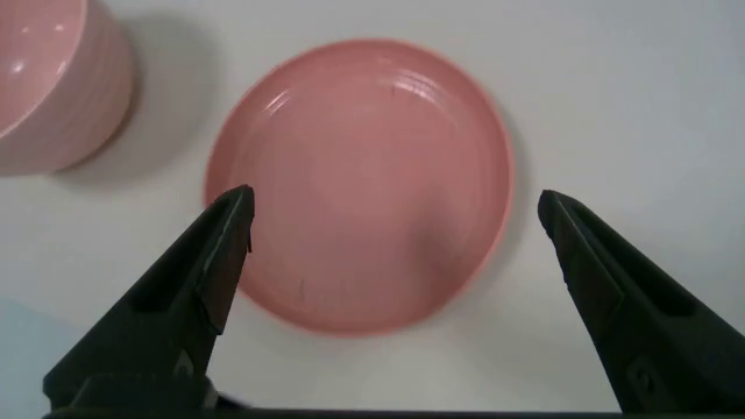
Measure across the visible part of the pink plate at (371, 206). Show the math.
Actual span ≈ 18.9 cm
Opposite edges: (307, 52), (419, 321)
Span in pixels = √((419 - 307)² + (321 - 52)²) = 291 px
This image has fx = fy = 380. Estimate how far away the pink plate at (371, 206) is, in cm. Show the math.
Depth = focal length × actual span / span in pixels = 380 × 18.9 / 291 = 24.7 cm
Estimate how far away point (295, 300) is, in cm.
22.6
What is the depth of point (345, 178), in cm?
25.1
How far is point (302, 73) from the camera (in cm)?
25.8
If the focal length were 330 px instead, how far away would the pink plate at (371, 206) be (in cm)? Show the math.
Depth = focal length × actual span / span in pixels = 330 × 18.9 / 291 = 21.4 cm
